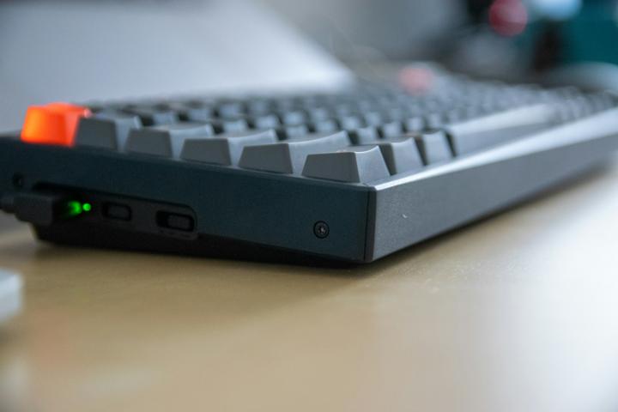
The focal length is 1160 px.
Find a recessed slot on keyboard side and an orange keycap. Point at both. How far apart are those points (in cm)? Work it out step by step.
Recessed slot on keyboard side: at (130, 214), depth ≈ 33.9 cm
Orange keycap: at (52, 124), depth ≈ 35.1 cm
Offset in the image plane ≈ 3.7 cm
Depth offset = 35.1 - 33.9 = 1.2 cm
Straight-line distance = √(offset in the image plane² + depth offset²) = √(3.7² + 1.2²) = 3.9 cm
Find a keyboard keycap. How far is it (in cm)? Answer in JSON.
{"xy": [498, 128], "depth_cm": 40.7}
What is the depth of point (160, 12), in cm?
57.1
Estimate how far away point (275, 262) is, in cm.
33.1
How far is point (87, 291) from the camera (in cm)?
30.6
